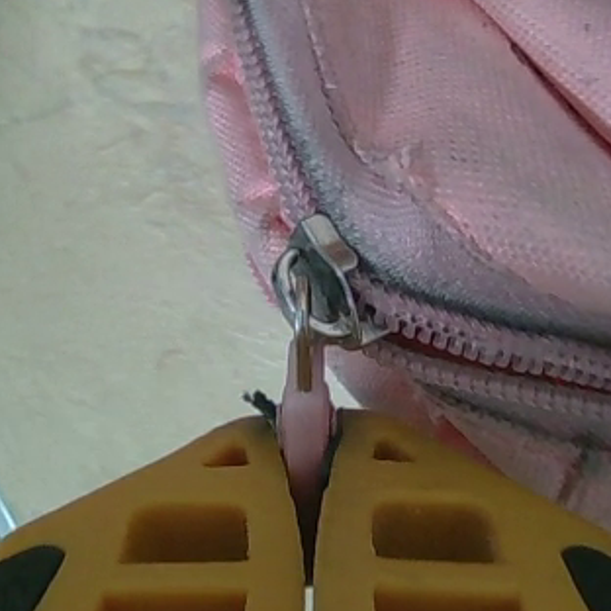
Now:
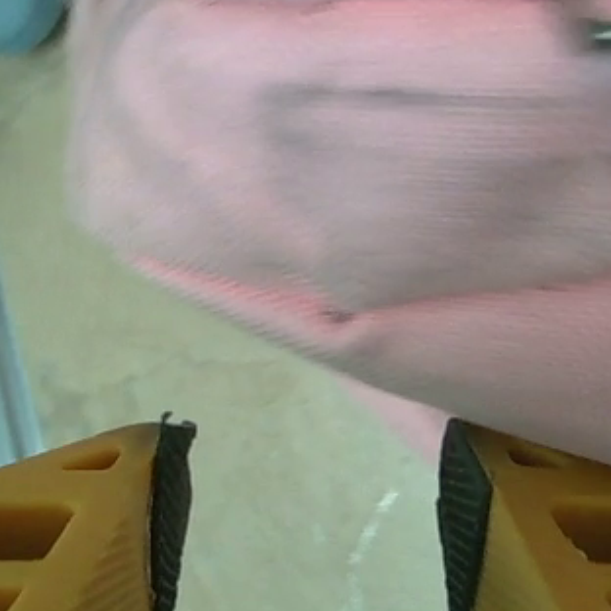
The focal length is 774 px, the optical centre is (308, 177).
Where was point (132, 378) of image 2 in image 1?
hidden
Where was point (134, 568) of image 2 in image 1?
on the gripper
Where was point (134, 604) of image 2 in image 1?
on the gripper
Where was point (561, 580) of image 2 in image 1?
on the gripper
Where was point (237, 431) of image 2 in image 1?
hidden
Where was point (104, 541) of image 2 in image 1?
on the gripper
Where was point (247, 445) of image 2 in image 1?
hidden
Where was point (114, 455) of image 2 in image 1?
on the gripper
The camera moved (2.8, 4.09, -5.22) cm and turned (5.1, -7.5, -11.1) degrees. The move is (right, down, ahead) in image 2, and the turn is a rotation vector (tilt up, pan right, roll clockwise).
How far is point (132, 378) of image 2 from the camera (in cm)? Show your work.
Same point in image 1: hidden, so can't triangulate
Depth ≈ 26.2 cm
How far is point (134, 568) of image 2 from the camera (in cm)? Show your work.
Same point in image 1: it moves with the camera, so can't triangulate
Depth ≈ 7.2 cm
